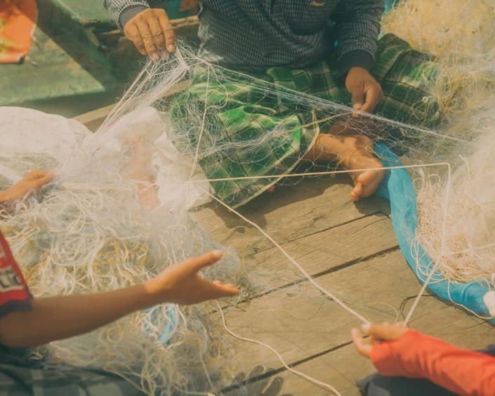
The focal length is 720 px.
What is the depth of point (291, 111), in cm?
176.8
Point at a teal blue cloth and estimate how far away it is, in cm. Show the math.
Location: (408, 241)
Opposite edges: (375, 146), (491, 323)
Size in the image = √((491 − 375)² + (323 − 146)²) = 212 px
Real size ≈ 46.3 cm
Depth = focal length × real size / size in the image = 720 × 46.3 / 212 = 157.2 cm
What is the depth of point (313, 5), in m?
1.73
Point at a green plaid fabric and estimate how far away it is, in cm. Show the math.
Location: (286, 114)
Opposite edges: (180, 146), (433, 72)
Size in the image = √((433 − 180)² + (146 − 72)²) = 264 px
Real size ≈ 63.5 cm
Depth = focal length × real size / size in the image = 720 × 63.5 / 264 = 173.2 cm
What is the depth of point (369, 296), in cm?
150.3
